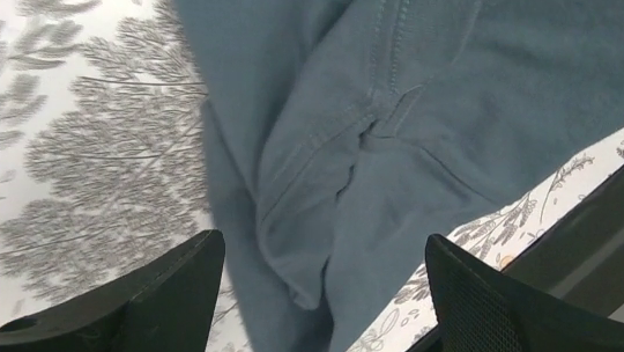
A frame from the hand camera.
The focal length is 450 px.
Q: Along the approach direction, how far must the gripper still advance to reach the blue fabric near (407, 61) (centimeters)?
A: 5.5 cm.
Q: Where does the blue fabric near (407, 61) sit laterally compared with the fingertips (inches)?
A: Right 1.2 in.
